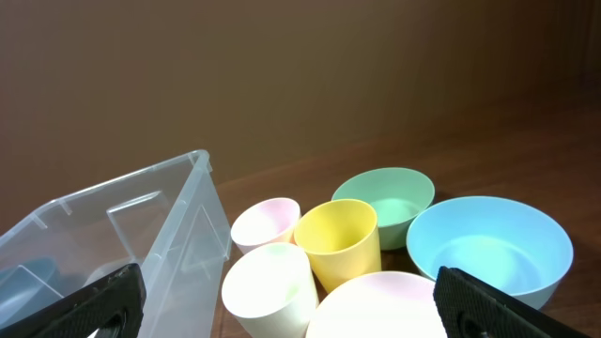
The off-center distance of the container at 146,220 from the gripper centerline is 0.225 m to the left.
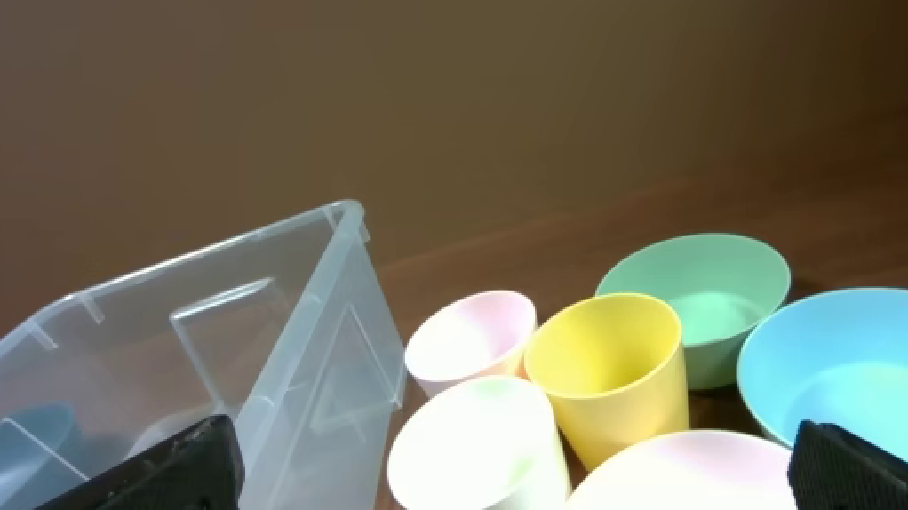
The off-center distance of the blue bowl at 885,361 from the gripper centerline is 0.189 m to the right.
